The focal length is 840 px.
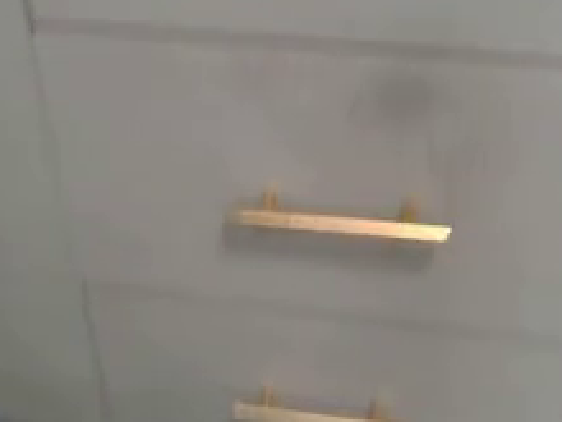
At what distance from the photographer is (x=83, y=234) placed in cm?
62.2

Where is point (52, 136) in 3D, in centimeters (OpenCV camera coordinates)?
(-15.7, -5.0, 56.7)

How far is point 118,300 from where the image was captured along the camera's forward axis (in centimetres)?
66.2

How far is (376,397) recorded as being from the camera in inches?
26.91

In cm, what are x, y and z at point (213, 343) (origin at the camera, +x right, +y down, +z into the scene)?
(-5.6, 11.0, 67.5)

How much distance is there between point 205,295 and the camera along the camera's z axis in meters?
0.64

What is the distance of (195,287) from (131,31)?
213 mm

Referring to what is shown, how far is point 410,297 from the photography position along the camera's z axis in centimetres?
60.6

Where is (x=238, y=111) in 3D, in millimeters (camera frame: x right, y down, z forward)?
(-27, -61, 530)

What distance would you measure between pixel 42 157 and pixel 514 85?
316mm

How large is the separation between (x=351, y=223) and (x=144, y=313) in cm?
20.5

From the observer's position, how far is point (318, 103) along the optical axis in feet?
1.70

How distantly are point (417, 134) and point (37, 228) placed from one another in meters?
0.30

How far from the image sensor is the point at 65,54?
52.3 cm

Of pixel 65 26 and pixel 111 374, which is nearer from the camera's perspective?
pixel 65 26

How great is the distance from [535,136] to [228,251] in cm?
22.6

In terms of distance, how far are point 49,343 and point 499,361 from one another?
379 millimetres

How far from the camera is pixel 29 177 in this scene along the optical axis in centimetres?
59.6

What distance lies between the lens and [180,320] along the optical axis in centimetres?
66.4
